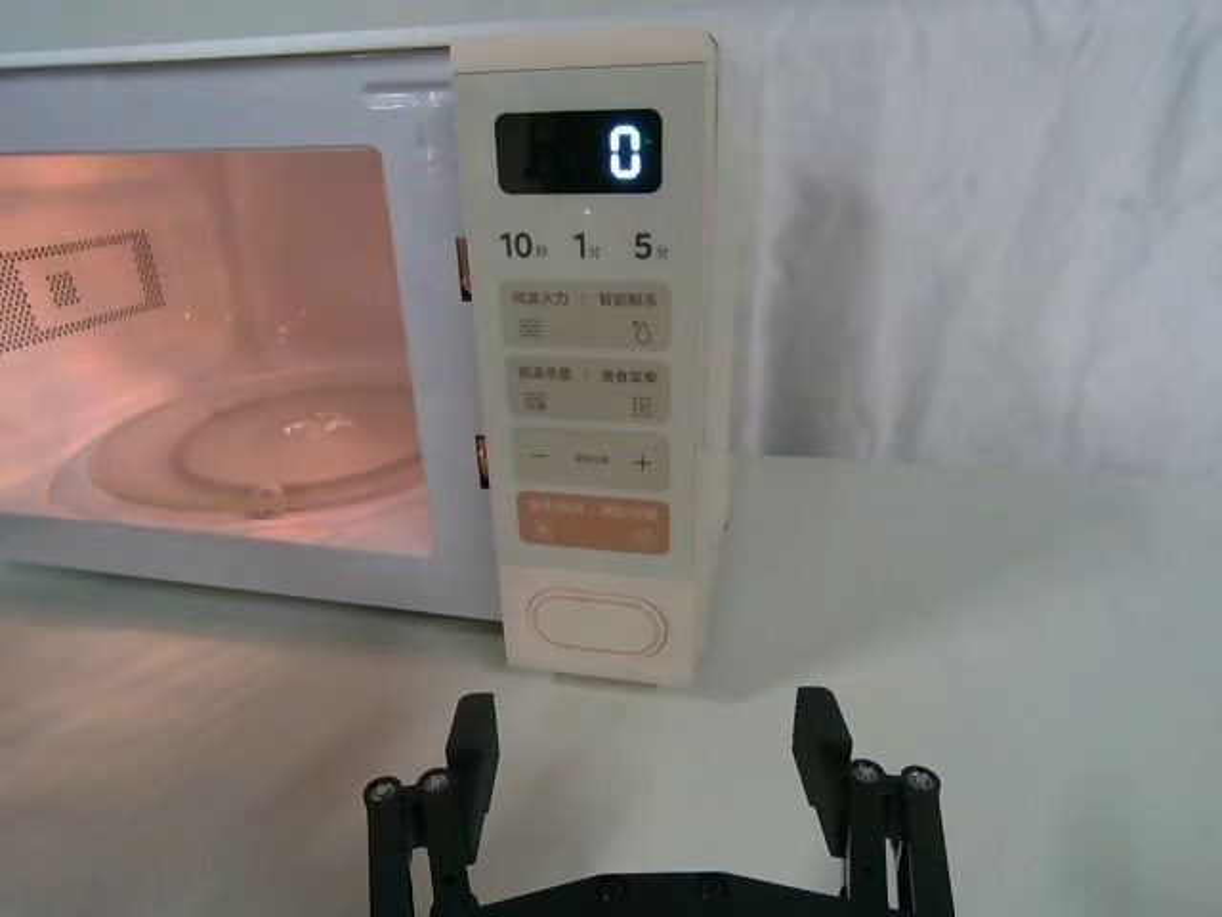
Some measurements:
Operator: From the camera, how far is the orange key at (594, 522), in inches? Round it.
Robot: About 11 inches.
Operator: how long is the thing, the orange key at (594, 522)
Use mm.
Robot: Somewhere around 59 millimetres.
